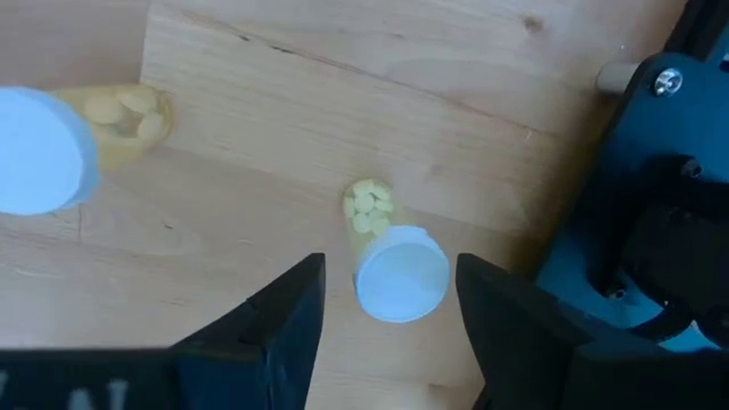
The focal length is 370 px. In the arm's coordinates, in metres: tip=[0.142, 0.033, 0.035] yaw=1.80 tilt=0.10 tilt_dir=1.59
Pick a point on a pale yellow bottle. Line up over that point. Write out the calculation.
Pale yellow bottle: at (399, 273)
Spot straight below the gripper: (397, 267)
Error right in the picture ≈ -0.003 m
Error up in the picture ≈ 0.006 m
Picture right, in the arm's axes = (cos(yaw), sin(yaw)) = (cos(1.80), sin(1.80)) = (-0.227, 0.974)
Picture up, in the arm's axes = (-sin(yaw), cos(yaw)) = (-0.974, -0.227)
Move = error right × picture right + error up × picture up = -0.003 × (-0.227, 0.974) + 0.006 × (-0.974, -0.227) = (-0.005, -0.004) m
Target = tip + move = (0.142, 0.033) + (-0.005, -0.004) = (0.137, 0.029) m
Length of the move = √((-0.005)² + (-0.004)²) = 0.006 m
Lined up to begin with (within 0.02 m)? 0.006 < 0.02, so yes
